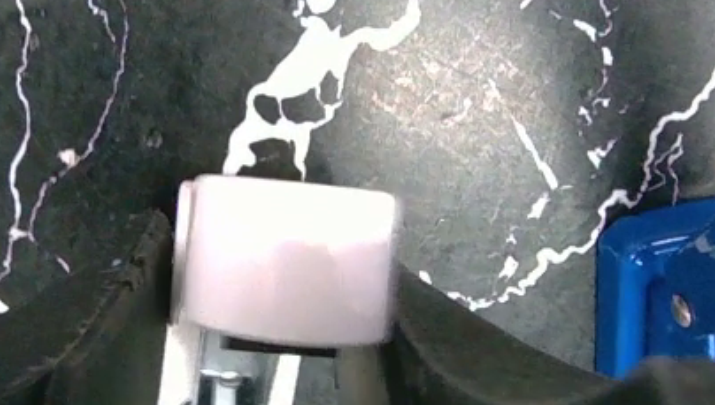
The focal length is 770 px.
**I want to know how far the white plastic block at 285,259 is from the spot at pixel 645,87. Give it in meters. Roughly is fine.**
About 0.09 metres

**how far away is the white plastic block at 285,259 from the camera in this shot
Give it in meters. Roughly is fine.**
About 0.10 metres

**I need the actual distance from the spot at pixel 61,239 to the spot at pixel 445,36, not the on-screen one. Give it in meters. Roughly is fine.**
About 0.08 metres

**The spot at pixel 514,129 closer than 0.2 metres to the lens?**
Yes

